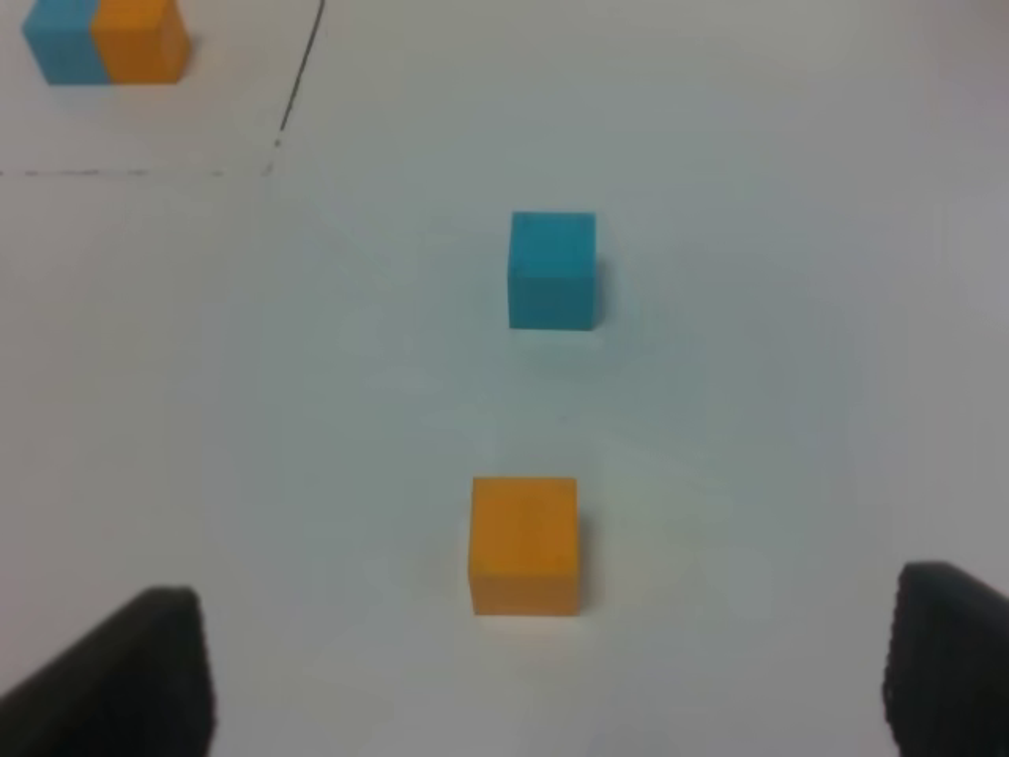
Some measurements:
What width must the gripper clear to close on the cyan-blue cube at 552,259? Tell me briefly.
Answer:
Looks like 3.5 cm.
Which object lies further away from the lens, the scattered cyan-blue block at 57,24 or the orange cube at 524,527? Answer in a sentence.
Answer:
My answer is the scattered cyan-blue block.
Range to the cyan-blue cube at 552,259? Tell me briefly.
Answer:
Looks like 39.1 cm.
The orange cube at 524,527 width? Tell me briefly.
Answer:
Probably around 3.6 cm.
